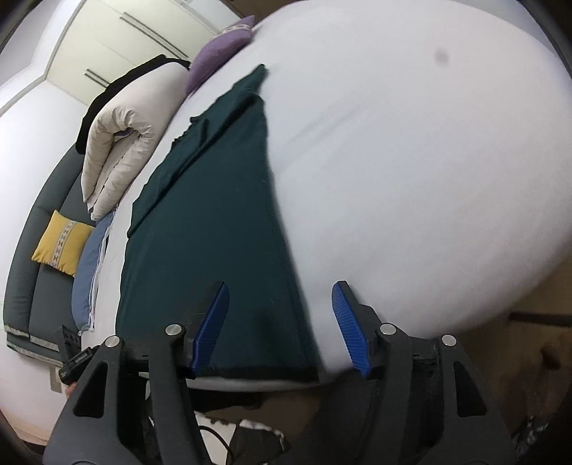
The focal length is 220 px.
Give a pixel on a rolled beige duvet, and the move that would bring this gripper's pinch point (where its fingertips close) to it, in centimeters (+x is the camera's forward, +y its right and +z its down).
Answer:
[122,143], offset (72.6, -81.5, -48.3)

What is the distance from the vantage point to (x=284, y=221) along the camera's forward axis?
0.178m

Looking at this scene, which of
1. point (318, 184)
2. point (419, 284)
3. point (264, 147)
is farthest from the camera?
point (264, 147)

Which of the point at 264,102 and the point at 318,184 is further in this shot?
the point at 264,102

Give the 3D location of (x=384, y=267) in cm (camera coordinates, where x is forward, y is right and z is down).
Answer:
(11.4, 5.9, 2.1)

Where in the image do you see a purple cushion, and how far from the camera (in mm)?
[222,47], 675 mm

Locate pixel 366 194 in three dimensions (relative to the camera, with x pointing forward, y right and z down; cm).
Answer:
(14.0, 5.8, -2.4)

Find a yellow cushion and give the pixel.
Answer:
(61, 243)

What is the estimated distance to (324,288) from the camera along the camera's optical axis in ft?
0.439

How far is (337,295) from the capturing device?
0.104 metres

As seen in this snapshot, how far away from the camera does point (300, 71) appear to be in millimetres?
280

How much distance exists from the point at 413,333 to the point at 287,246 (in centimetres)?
10.7

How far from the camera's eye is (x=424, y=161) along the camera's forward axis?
0.389ft

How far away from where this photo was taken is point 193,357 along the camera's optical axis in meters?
0.061

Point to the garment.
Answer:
[215, 233]

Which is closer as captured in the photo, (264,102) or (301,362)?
(301,362)

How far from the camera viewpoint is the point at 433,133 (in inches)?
4.70

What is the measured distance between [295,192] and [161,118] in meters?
0.972

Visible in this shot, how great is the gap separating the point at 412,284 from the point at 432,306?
0.056 ft

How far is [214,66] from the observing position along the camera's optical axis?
2.512ft

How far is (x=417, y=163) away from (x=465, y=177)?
0.035 metres
